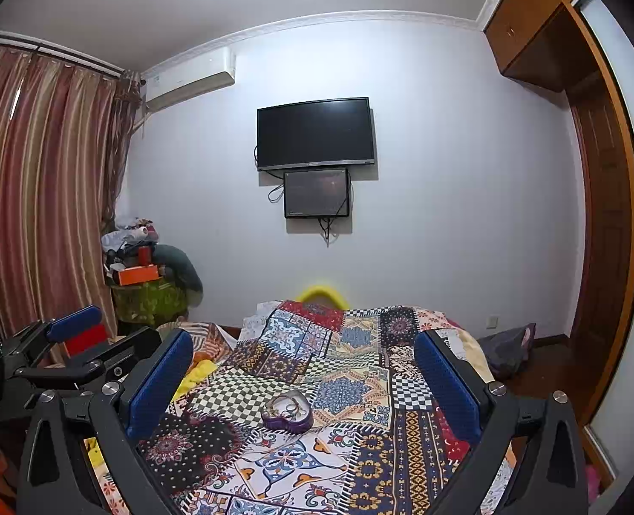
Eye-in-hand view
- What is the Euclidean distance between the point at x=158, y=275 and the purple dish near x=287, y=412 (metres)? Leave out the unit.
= 1.50
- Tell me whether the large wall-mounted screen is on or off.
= It looks off.
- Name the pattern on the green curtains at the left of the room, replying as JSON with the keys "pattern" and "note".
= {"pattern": "vertical stripes", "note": "The curtains are reddish and tan, not green."}
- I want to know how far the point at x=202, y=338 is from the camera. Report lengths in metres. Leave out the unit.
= 1.13
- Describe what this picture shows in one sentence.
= A gripper with blue-padded jaws reaches over a bed with a colourful patchwork-patterned cover in a room with striped curtains, pale walls and a wall-mounted screen.
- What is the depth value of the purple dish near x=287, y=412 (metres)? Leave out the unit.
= 0.45
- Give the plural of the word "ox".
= Oxen
